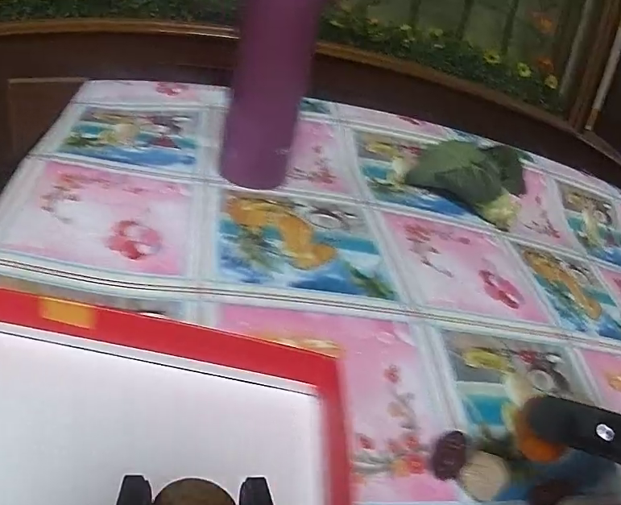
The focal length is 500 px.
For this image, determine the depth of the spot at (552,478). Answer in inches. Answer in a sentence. The spot at (552,478) sits 9.8 inches from the camera.
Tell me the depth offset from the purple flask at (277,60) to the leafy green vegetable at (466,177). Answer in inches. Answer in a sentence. With the purple flask at (277,60) set to zero depth, the leafy green vegetable at (466,177) sits at 5.1 inches.
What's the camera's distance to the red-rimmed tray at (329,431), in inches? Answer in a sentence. The red-rimmed tray at (329,431) sits 8.6 inches from the camera.
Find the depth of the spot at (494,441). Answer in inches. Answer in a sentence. The spot at (494,441) is at a depth of 10.2 inches.
